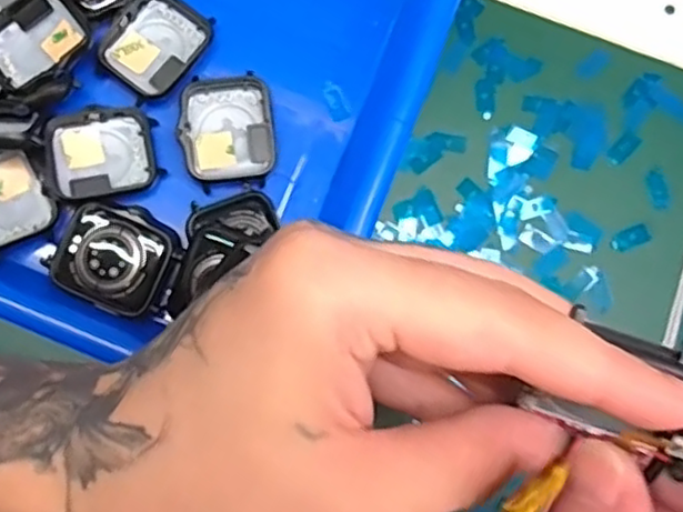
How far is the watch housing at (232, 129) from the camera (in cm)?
30.3
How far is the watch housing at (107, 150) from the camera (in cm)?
29.7
